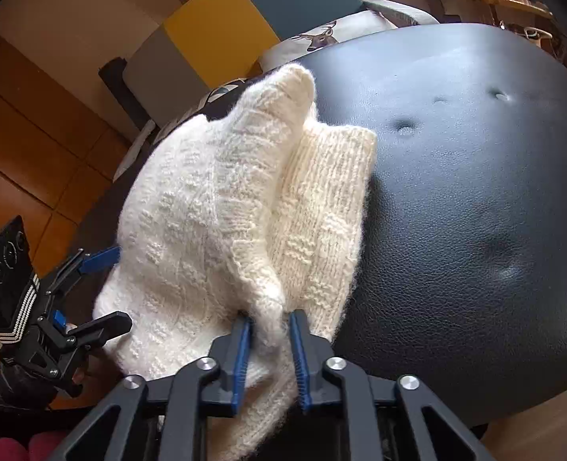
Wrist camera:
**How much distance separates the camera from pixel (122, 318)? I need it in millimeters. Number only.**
155

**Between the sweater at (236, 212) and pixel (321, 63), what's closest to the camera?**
sweater at (236, 212)

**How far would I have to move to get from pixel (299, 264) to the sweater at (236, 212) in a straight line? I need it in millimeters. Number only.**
47

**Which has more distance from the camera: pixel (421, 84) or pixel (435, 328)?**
pixel (421, 84)

